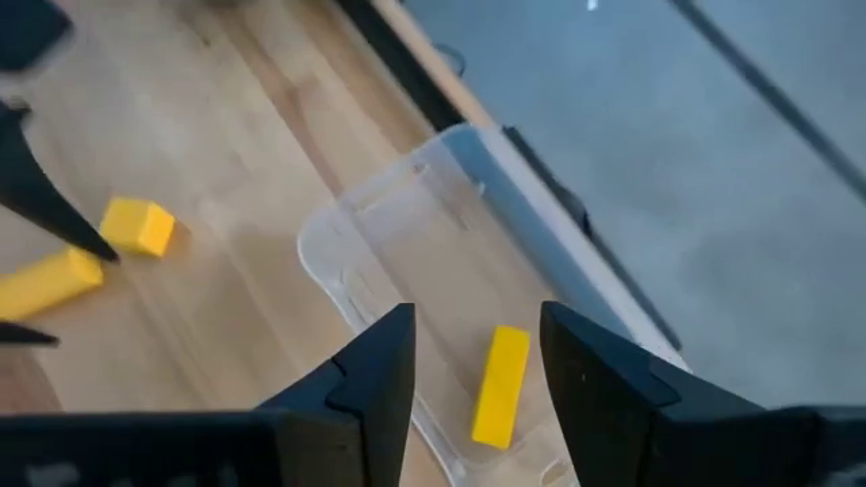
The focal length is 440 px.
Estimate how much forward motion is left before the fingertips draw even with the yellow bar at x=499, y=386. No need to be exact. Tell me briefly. Around 141 mm forward.
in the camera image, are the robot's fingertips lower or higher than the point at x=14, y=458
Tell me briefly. In the camera image, the robot's fingertips appear higher than the point at x=14, y=458.
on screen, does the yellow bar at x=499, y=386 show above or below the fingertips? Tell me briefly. In the photo, the yellow bar at x=499, y=386 is below the fingertips.
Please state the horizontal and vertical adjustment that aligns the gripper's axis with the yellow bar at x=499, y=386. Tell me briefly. Shift 27 mm right and 133 mm down.
